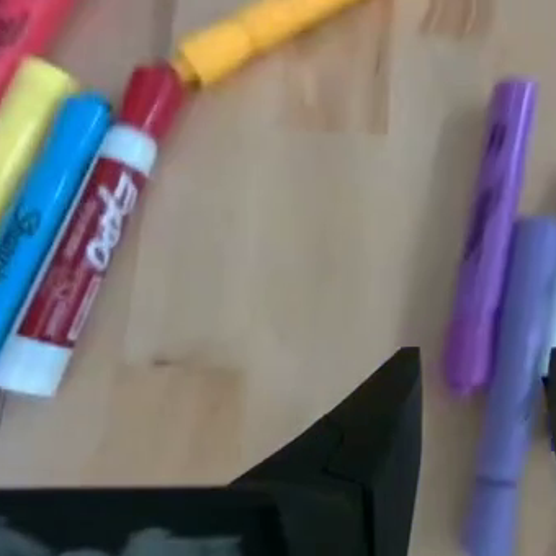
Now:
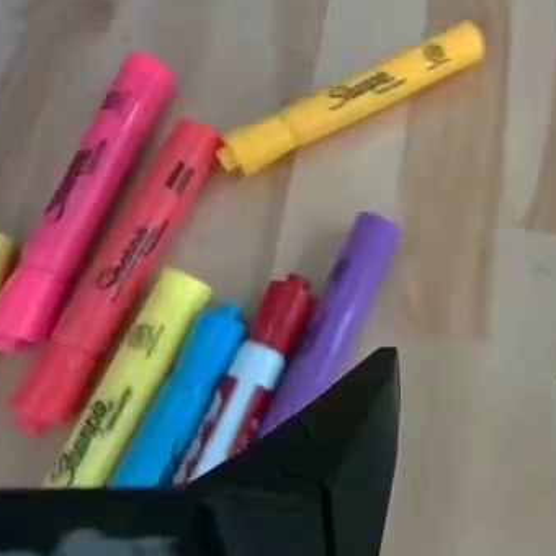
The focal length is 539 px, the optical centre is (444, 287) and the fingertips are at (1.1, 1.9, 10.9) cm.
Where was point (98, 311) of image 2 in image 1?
out of view
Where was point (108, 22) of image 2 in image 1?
out of view
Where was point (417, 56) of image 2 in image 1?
out of view
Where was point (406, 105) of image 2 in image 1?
out of view
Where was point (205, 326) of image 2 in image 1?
[70, 110]
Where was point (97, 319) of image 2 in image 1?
out of view
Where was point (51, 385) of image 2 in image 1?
out of view
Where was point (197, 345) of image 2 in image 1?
[64, 129]
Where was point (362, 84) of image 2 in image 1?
out of view
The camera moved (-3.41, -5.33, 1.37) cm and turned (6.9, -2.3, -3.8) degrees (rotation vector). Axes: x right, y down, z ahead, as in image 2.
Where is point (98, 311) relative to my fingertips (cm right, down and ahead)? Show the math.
In image 1: out of view, so can't triangulate
Depth ≈ 17.9 cm
Right of the camera = (x − centre x) × depth ÷ focal length = (98 − 444) × 17.9 ÷ 539 = -11.5 cm
Down from the camera = (y − centre y) × depth ÷ focal length = (311 − 287) × 17.9 ÷ 539 = 0.8 cm
From the fingertips = (right, down, depth) − fingertips = (-11.5, 0.8, 17.9) − (1.1, 1.9, 10.9) = (-12.6, -1.1, 7.0) cm
Is that point where the fingertips would close? no
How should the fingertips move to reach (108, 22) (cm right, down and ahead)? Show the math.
In image 1: out of view, so can't triangulate
Depth ≈ 23.1 cm
Right of the camera ≈ -14.6 cm
Down from the camera ≈ -11.6 cm
From the fingertips = (right, down, depth) − fingertips = (-14.6, -11.6, 23.1) − (1.1, 1.9, 10.9) = (-15.7, -13.5, 12.2) cm
Is that point where the fingertips would close? no
